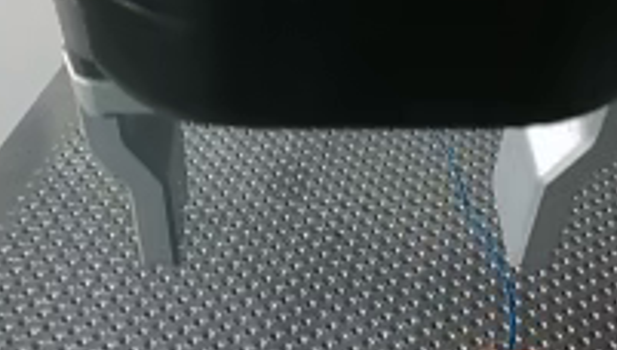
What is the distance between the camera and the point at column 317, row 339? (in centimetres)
About 70.7 cm.

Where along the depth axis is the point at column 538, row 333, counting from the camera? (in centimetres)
The camera is 72.4 cm from the point at column 538, row 333.

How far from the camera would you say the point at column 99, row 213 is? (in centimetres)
It's 80.7 cm away.

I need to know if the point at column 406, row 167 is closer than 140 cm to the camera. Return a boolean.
true

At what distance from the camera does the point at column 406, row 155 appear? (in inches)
Somewhere near 35.6 in.

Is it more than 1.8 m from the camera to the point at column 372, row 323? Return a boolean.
false

